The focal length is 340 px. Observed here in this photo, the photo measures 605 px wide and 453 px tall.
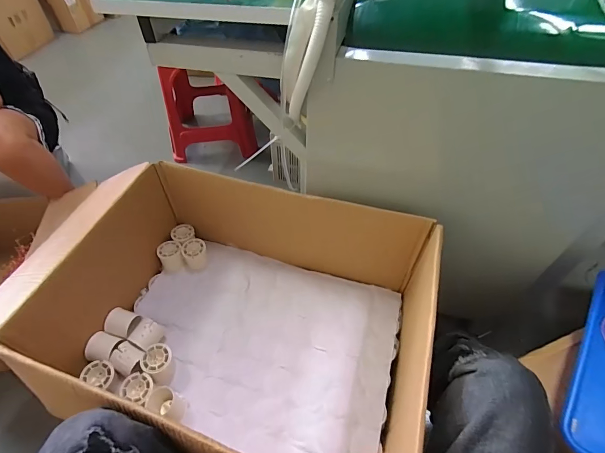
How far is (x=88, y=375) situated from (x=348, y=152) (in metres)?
0.733

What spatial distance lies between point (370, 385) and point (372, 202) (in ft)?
1.437

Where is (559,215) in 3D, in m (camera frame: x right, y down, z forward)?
(0.454, -0.020, 0.637)

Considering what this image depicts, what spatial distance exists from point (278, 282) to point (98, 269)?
1.203 ft

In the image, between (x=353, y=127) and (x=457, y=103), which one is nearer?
(x=457, y=103)

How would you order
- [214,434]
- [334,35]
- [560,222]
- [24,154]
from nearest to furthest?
[334,35]
[214,434]
[560,222]
[24,154]

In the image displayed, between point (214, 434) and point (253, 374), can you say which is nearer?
point (214, 434)

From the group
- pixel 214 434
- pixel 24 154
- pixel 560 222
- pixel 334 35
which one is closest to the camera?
pixel 334 35

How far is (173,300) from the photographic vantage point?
2.405ft

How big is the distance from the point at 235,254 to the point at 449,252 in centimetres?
51.0

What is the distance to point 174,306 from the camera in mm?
726

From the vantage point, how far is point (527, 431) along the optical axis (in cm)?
38.4

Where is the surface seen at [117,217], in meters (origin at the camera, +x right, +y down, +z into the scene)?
(-0.358, -0.018, 0.627)

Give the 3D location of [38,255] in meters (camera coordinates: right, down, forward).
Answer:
(-0.492, 0.054, 0.595)

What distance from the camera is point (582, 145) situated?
576mm

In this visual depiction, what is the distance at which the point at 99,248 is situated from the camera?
0.605 metres

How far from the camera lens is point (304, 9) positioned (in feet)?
1.468

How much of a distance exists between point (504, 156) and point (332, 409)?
58.2 centimetres

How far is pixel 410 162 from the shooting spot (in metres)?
0.827

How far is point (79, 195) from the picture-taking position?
0.954 metres

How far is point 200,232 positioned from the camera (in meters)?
0.820

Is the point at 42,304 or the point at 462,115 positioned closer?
the point at 42,304

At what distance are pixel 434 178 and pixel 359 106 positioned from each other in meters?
0.247
